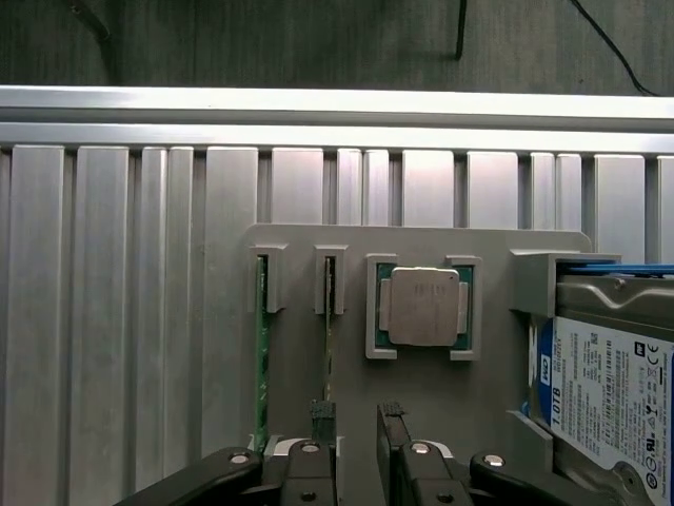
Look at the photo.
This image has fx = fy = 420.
Is the gripper opening of 60 millimetres too narrow to fit around the silver chip? Answer: No.
i want the ram at column 329, row 349 where the gray holder at column 421, row 401 is. how far left/right, up/down and forward/back in camera terms? Answer: Right 54 millimetres; down 34 millimetres; forward 18 millimetres.
vertically in the picture, does the silver chip go down or up to reach the gray holder at column 421, row 401? Answer: Down.
